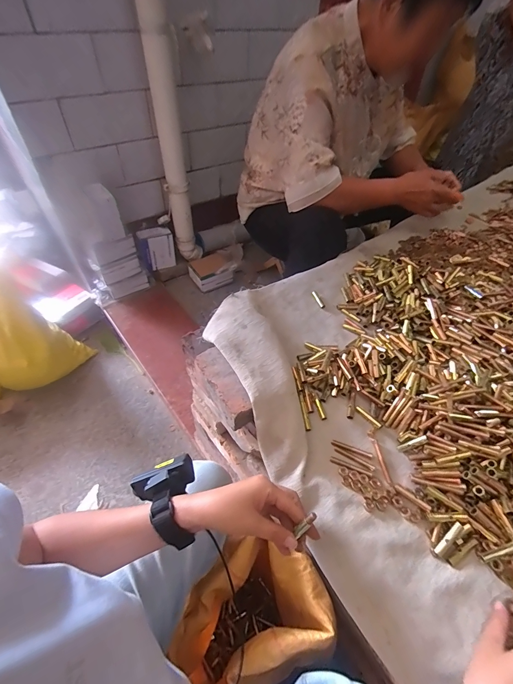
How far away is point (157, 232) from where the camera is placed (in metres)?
1.221

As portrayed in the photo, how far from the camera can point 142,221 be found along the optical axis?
1.218 meters

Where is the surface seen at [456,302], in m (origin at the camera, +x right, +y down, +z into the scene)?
(0.377, -0.075, 0.605)

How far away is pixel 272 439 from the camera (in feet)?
1.419

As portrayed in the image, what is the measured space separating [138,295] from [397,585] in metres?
1.194

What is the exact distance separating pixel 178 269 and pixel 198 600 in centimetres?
112.9

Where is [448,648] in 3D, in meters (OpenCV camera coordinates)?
(0.190, 0.303, 0.317)

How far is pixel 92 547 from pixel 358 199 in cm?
82.9

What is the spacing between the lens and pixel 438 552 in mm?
364

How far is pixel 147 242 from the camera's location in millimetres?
1214

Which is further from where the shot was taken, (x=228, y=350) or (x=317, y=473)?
(x=228, y=350)

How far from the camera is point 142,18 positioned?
98.3 cm

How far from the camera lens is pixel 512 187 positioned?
3.406ft

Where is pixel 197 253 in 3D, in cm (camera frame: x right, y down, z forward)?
(-25.4, -37.9, 137.5)

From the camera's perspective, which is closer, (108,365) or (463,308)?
(463,308)

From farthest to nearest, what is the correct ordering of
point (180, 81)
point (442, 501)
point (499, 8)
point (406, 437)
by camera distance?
point (499, 8)
point (180, 81)
point (406, 437)
point (442, 501)

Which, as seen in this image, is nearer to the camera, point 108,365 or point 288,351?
point 288,351

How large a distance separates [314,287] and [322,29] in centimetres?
57.2

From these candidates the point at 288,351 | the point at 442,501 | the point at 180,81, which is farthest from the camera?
the point at 180,81

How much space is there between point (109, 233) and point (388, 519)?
1.119 m

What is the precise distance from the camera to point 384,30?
68.5 cm

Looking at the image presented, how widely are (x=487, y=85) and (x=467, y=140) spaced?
0.182 metres

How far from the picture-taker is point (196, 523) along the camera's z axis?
0.333 m
